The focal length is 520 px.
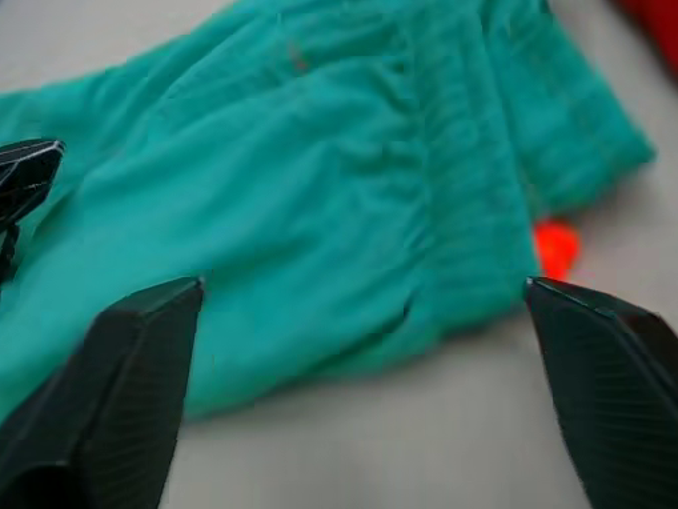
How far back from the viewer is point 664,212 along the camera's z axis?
11.7 cm

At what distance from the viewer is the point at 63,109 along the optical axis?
315 millimetres

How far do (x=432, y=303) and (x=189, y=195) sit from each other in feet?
0.340

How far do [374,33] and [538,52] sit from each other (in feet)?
0.209

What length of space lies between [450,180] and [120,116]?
0.214 m

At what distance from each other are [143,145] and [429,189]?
152 mm

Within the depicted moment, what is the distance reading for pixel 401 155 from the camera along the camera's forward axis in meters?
0.164

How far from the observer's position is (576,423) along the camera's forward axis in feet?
0.270

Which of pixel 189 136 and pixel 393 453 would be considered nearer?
pixel 393 453

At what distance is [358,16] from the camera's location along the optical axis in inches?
7.95

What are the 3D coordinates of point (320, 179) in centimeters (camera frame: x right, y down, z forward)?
(-0.6, -2.5, 17.1)

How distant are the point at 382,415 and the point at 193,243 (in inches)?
3.39

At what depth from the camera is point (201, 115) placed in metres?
0.232

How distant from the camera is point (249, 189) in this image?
0.184 meters

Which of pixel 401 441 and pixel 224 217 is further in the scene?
pixel 224 217

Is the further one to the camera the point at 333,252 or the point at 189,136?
the point at 189,136

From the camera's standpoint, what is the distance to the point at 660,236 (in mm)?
115

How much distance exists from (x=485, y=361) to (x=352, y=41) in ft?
0.429

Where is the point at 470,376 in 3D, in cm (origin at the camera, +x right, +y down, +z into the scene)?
(3.1, 2.9, 12.6)

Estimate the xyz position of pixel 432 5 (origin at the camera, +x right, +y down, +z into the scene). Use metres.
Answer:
(0.033, -0.087, 0.180)

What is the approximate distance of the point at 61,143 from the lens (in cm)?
25.3
